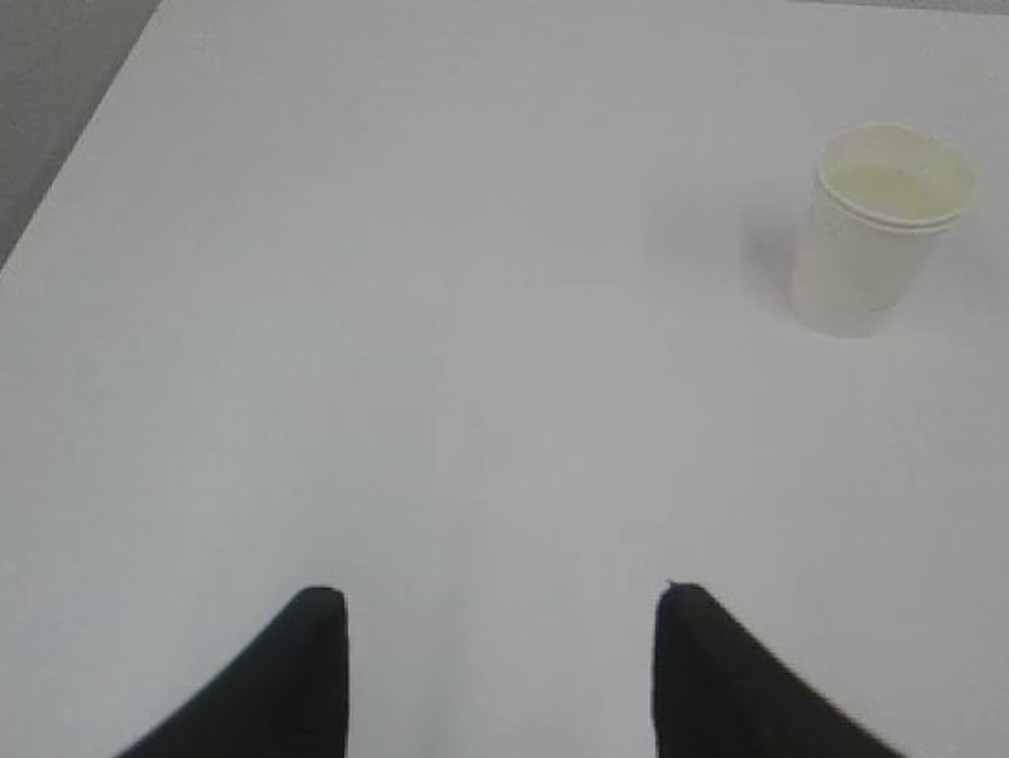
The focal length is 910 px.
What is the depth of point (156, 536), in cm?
39.3
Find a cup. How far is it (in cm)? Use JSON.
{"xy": [895, 186], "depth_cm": 44.4}
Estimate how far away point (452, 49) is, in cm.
62.0
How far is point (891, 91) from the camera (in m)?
0.591
